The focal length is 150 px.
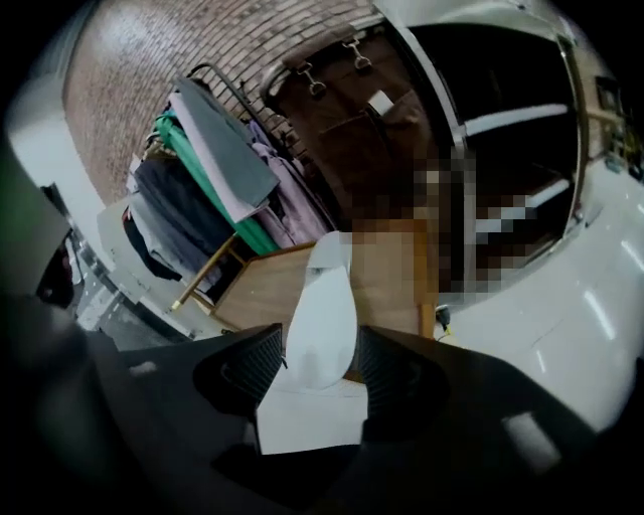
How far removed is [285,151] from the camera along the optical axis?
500 millimetres

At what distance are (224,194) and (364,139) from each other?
1.301 feet

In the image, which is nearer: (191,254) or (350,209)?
(350,209)

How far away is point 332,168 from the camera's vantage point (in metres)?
0.34

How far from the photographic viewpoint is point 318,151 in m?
0.32

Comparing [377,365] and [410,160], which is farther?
[410,160]

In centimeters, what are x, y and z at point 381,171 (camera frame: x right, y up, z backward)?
(13.7, 19.0, -30.8)

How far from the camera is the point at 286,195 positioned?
19.34 inches

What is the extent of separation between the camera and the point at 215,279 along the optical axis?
27.21 inches

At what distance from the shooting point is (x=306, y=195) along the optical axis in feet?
1.70

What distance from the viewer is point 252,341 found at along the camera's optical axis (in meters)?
0.06

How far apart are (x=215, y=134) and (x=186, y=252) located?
556 millimetres

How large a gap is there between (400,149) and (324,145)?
165 mm

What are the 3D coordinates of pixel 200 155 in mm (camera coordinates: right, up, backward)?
(-336, 277, -310)

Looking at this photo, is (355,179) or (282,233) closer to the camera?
(355,179)

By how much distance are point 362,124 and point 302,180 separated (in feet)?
1.08

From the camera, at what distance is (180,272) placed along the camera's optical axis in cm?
60.3

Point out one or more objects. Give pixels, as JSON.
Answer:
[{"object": "slipper", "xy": [321, 318]}]
